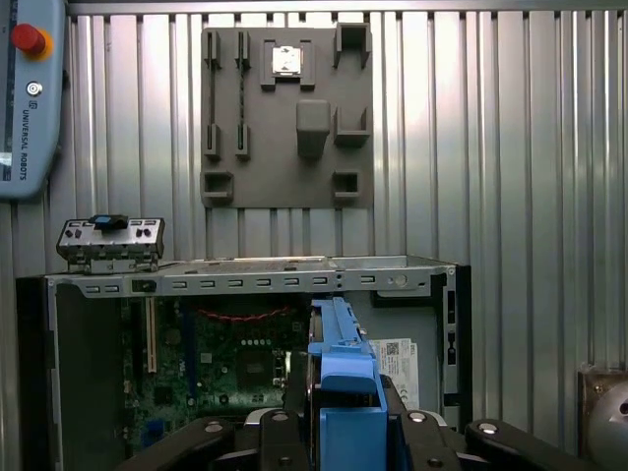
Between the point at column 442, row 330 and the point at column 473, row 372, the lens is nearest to the point at column 442, row 330.
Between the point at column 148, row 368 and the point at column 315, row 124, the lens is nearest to the point at column 315, row 124.
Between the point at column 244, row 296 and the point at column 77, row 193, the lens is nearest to the point at column 244, row 296.
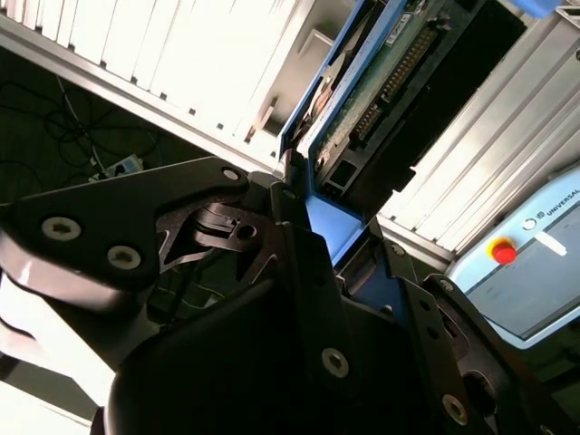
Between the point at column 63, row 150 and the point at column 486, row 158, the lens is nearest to the point at column 486, row 158.
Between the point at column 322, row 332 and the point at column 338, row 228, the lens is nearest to the point at column 322, row 332.
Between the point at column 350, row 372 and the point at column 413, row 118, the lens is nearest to the point at column 350, row 372.
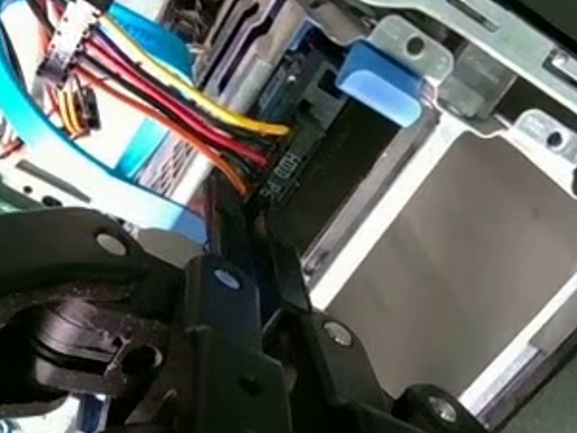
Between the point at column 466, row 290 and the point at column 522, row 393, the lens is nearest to the point at column 522, row 393.
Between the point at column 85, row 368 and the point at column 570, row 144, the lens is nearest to the point at column 85, row 368.
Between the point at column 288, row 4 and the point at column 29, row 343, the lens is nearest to the point at column 29, row 343.
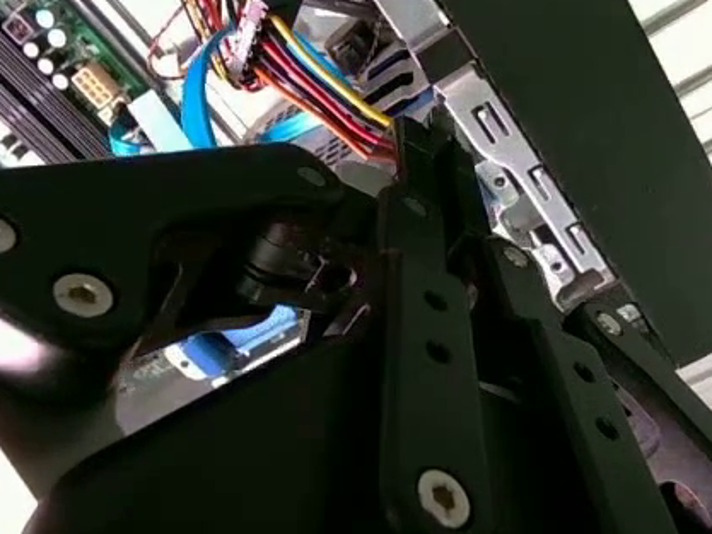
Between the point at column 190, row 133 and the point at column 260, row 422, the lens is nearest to the point at column 260, row 422.
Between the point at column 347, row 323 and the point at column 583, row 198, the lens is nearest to the point at column 347, row 323.
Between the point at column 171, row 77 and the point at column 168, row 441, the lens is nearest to the point at column 168, row 441.
